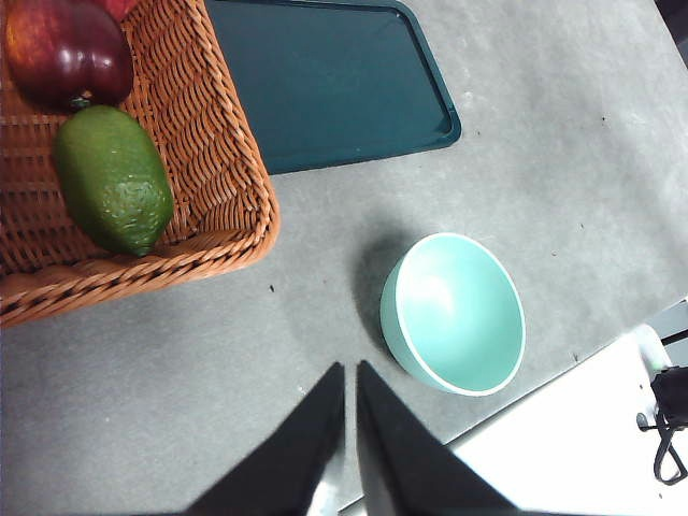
* **jaw tip to the dark green avocado at <113, 180> distance:** 195 mm.
* **jaw tip to the wicker basket at <220, 162> distance:** 222 mm.
* **jaw tip to the dark purple fruit at <66, 53> distance:** 248 mm.
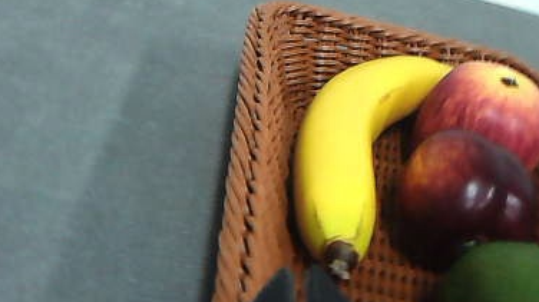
* **jaw tip to the red apple at <486, 109> distance:** 233 mm.
* **jaw tip to the banana at <346, 152> distance:** 177 mm.
* **jaw tip to the brown wicker basket at <248, 175> distance:** 124 mm.
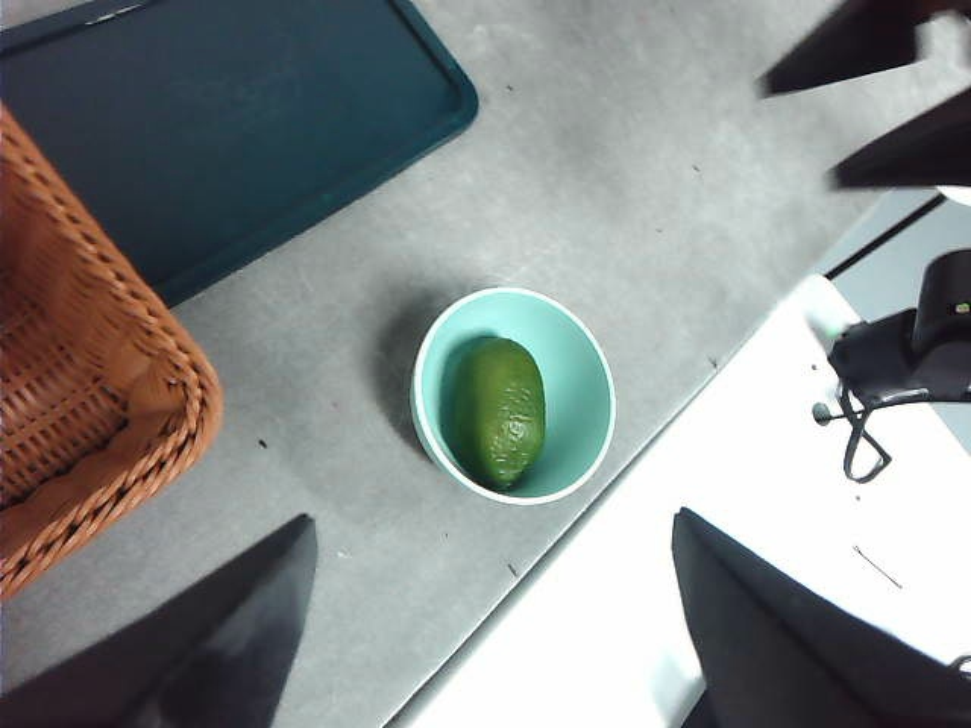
* **jaw tip to the bowl at <580, 398> distance:** 291 mm.
